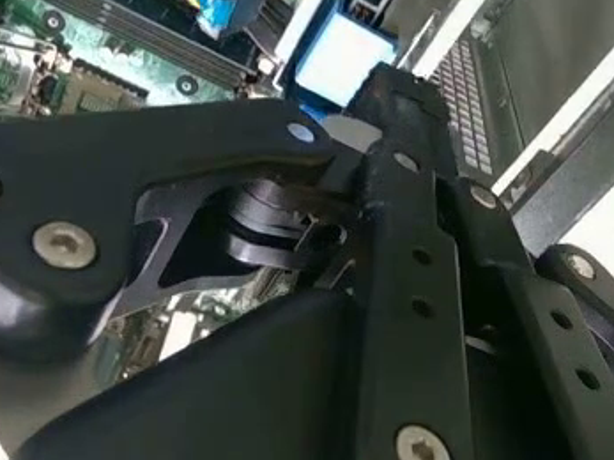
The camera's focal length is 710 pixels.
Straight-line distance, point (214, 220) to point (76, 84), in mm? Looks like 306 millimeters.
Straight-line distance, point (515, 397) to point (593, 167), in mm? Looks like 131 millimeters.
Straight-line distance, point (317, 317) to point (491, 421), in mm? Looks like 23 millimeters.
Determine whether point (613, 349) is positioned farther from the camera than point (515, 397). yes
which one closer to camera, point (214, 220) or point (76, 84)? Point (214, 220) is closest.
Is point (317, 317) or point (593, 167) the nearer one? It's point (317, 317).
Where along the depth axis is point (491, 421), counting from the camera, in mm? About 83 millimeters.
